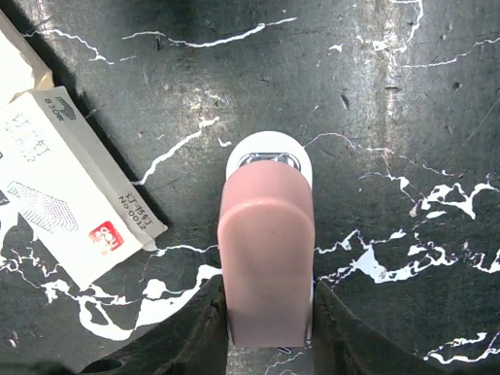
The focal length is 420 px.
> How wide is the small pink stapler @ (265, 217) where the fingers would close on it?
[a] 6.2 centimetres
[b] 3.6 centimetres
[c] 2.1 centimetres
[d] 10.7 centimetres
[c]
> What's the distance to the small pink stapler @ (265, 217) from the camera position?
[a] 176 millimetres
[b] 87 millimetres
[b]
